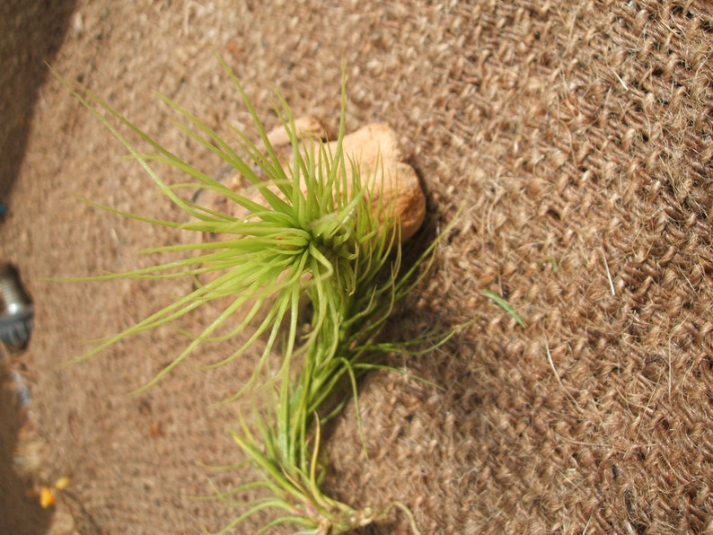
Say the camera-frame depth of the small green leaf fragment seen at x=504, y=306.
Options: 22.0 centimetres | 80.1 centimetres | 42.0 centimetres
22.0 centimetres

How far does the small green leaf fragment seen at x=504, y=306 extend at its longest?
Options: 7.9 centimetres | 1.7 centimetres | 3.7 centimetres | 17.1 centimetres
1.7 centimetres

